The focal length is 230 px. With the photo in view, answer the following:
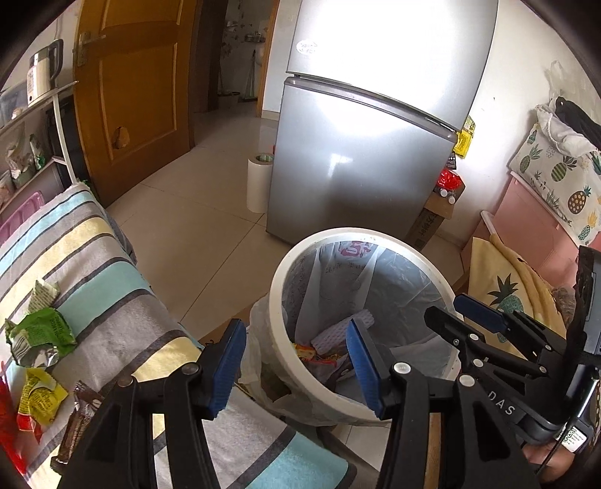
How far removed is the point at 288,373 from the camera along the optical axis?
18.6 cm

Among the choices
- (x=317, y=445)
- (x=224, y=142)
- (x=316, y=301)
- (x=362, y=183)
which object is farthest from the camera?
(x=224, y=142)

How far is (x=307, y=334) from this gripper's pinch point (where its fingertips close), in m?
0.248

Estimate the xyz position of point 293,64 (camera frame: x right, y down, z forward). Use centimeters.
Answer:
(-1.2, -52.2, 44.0)

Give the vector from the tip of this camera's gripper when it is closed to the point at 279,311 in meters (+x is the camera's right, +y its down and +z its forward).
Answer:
(-0.017, 0.010, 0.083)

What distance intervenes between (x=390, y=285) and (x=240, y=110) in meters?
2.890

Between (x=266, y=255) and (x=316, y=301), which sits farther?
(x=266, y=255)

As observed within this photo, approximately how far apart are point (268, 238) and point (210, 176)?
0.606 metres

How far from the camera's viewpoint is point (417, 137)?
1.501 feet

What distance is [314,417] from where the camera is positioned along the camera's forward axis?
0.190 meters

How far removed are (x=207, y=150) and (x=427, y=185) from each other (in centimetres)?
147.5

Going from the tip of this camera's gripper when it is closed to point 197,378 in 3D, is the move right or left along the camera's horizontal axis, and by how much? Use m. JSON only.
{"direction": "left", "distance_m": 0.035}

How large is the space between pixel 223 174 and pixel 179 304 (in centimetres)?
85.5

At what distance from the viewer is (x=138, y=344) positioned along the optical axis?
129mm

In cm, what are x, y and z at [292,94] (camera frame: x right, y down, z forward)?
(-1.6, -45.0, 49.9)

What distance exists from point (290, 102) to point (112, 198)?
1.080m

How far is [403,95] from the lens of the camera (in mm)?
401

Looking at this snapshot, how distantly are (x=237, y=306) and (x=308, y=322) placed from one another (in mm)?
428

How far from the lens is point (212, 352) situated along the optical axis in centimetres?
8.6

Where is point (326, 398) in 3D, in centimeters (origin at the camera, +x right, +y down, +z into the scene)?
(2.3, 11.1, 16.6)

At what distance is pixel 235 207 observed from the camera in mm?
1044

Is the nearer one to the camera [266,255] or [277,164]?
[277,164]

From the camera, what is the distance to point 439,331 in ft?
0.474

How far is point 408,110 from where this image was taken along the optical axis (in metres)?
0.429

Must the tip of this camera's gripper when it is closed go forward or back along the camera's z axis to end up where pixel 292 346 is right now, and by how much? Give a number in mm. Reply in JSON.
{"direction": "forward", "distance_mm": 63}

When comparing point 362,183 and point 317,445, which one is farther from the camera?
point 362,183

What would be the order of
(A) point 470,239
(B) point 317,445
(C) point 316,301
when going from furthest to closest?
(A) point 470,239 → (C) point 316,301 → (B) point 317,445
